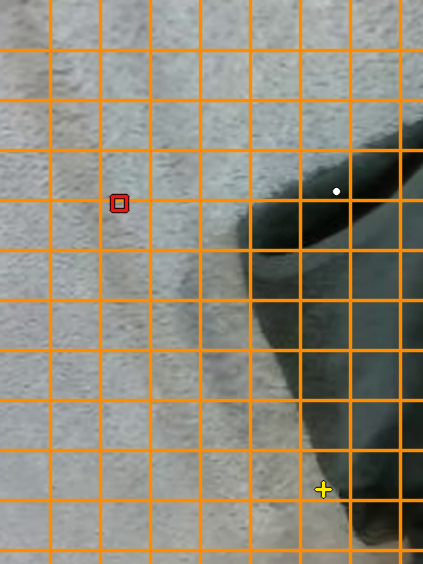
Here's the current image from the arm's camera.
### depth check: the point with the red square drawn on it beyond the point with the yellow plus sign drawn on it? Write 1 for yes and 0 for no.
0

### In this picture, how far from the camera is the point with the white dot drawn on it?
0.400 meters

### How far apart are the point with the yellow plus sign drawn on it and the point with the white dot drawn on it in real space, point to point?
0.141 meters

